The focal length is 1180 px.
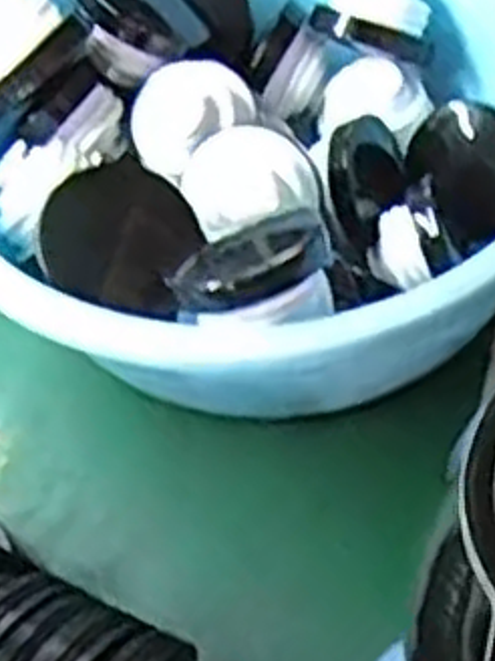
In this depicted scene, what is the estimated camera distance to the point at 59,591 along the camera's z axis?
0.513 metres

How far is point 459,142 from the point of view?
733 mm

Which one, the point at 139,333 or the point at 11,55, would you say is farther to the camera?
the point at 11,55

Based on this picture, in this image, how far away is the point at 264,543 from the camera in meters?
0.640

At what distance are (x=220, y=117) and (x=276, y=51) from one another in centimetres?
10.6

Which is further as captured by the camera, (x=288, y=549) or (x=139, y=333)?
(x=288, y=549)

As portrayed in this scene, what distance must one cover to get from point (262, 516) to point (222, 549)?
30 mm

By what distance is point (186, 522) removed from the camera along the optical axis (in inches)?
25.15

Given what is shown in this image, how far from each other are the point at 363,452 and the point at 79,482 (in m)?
0.159

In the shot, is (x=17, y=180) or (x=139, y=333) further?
(x=17, y=180)

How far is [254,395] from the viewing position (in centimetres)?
61.9

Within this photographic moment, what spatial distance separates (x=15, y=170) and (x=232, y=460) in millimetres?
190

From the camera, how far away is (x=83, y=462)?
2.149ft

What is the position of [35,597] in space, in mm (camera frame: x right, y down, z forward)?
(-92, 116, 511)

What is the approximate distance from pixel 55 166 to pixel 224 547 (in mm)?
218

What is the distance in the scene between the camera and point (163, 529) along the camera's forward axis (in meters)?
0.637

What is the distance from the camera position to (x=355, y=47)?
737 millimetres

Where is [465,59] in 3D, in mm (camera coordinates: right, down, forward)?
(137, -167, 753)

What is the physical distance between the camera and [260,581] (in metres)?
0.627

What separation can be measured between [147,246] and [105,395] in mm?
89

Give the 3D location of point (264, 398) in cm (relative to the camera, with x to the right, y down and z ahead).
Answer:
(0.9, 3.5, 61.7)
